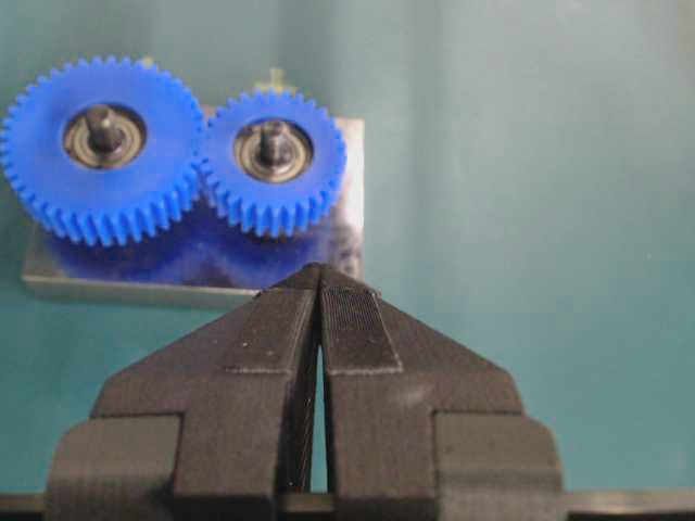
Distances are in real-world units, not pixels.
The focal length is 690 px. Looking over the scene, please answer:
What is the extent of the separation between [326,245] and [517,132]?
141mm

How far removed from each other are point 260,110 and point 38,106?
0.09m

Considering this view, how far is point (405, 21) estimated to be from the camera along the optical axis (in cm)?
41.7

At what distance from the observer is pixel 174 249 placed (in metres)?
0.31

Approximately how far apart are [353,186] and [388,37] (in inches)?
4.79

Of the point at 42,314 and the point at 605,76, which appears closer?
the point at 42,314

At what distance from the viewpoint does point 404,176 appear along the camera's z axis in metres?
0.37

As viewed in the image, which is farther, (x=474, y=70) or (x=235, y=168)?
(x=474, y=70)

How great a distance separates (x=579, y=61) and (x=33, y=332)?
33.9cm

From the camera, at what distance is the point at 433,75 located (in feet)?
1.31

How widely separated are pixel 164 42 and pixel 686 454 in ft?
1.12

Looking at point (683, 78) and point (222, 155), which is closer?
point (222, 155)

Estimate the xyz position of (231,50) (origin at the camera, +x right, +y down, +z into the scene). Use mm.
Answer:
(-58, -117, 391)

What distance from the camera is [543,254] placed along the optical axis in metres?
0.35

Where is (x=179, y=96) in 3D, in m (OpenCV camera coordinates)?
(-0.067, -0.069, 0.296)

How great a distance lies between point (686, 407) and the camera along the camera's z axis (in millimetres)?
326

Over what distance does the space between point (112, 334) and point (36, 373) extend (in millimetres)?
35

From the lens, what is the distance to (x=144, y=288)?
11.91 inches

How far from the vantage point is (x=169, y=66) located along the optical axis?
38.1 centimetres

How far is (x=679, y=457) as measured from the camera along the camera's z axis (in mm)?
315

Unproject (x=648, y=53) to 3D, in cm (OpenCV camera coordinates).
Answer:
(19.5, -12.6, 42.7)
